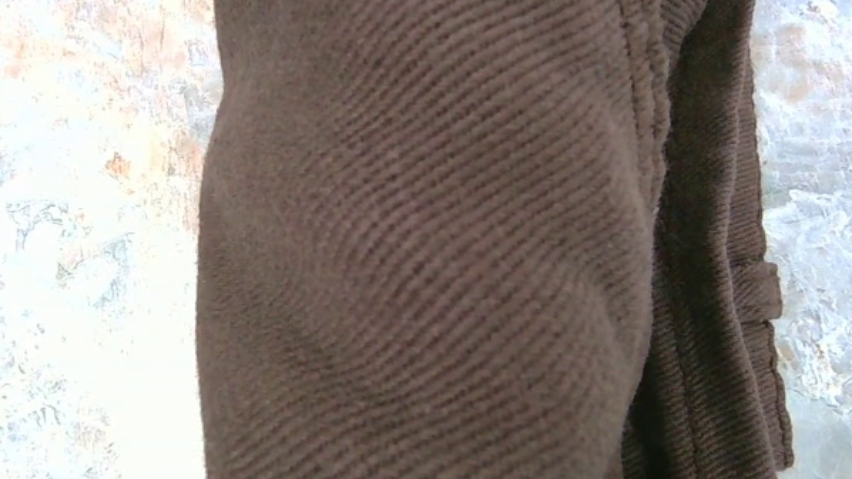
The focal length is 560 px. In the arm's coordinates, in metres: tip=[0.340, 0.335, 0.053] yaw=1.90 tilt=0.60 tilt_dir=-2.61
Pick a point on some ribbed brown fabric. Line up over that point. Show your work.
Ribbed brown fabric: at (412, 258)
Where the gripper would land: (439, 406)
Offset right in the image ≈ 0.006 m, after correcting for the viewing angle (in raw pixels, the point is left of the landing spot)
Offset up in the image ≈ 0.027 m
Image right, in the arm's axes = (cos(yaw), sin(yaw)) = (cos(1.90), sin(1.90)) = (-0.323, 0.946)
Image up, in the arm's axes = (-sin(yaw), cos(yaw)) = (-0.946, -0.323)
Move = offset right × image right + offset up × image up = 0.006 × (-0.323, 0.946) + 0.027 × (-0.946, -0.323) = (-0.027, -0.003) m
Target = tip + move = (0.340, 0.335) + (-0.027, -0.003) = (0.313, 0.332) m
Distance to move = √((-0.027)² + (-0.003)²) = 0.027 m
Lined up already (within 0.02 m)? 0.027 ≥ 0.02, so no
